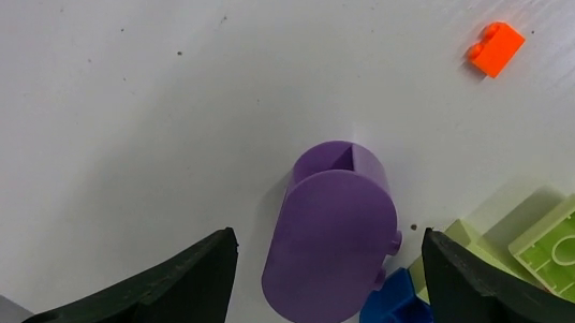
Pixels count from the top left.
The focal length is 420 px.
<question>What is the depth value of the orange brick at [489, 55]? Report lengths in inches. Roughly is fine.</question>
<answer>approximately 6 inches</answer>
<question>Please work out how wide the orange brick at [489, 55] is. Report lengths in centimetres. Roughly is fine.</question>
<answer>approximately 1 centimetre</answer>
